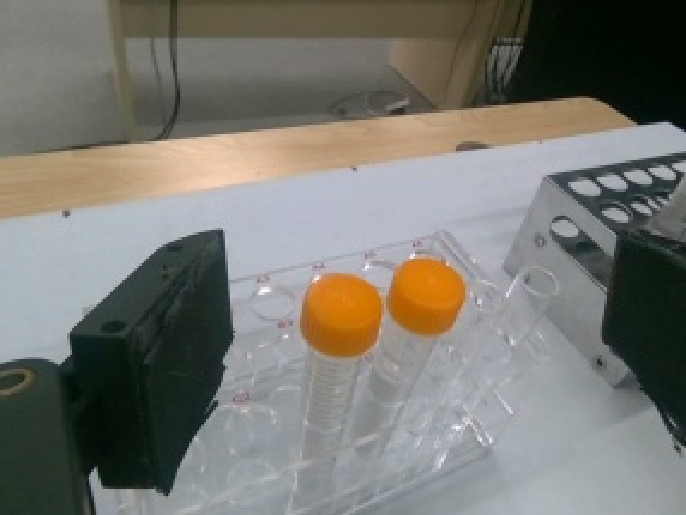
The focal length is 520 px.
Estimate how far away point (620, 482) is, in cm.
24.4
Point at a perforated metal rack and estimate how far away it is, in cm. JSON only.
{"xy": [591, 202], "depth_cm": 28.4}
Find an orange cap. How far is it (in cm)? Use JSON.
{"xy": [341, 307], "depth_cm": 13.2}
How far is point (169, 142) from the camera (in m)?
0.428
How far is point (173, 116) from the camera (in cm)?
155.3
